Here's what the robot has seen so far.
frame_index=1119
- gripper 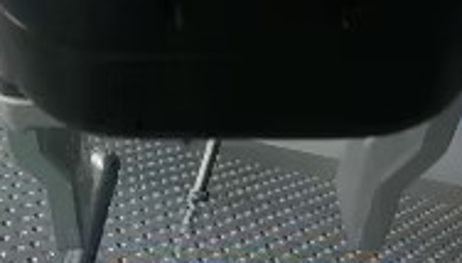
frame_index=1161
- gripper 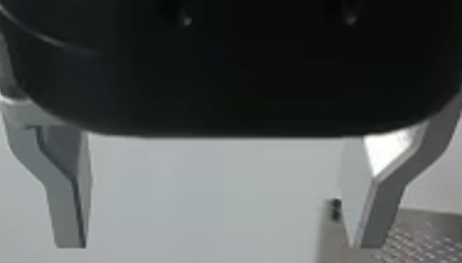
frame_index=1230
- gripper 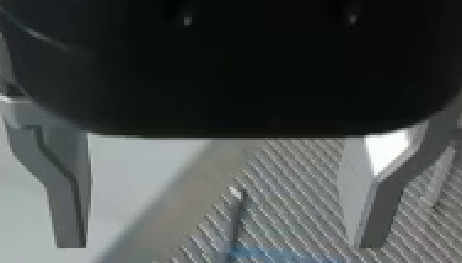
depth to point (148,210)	28.3 in
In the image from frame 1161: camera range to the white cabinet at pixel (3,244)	59.2 in
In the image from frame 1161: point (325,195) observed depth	53.0 in
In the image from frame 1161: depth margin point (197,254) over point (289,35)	53.1 in
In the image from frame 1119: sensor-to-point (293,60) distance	3.5 in
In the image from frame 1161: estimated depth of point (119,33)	3.3 in
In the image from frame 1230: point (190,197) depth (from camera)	29.5 in
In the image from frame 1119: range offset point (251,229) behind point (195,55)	20.2 in
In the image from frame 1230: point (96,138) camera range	67.8 in
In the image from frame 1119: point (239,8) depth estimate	3.2 in
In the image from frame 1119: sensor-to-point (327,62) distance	3.5 in
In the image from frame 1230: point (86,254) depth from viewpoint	66.2 in
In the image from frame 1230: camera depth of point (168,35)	3.3 in
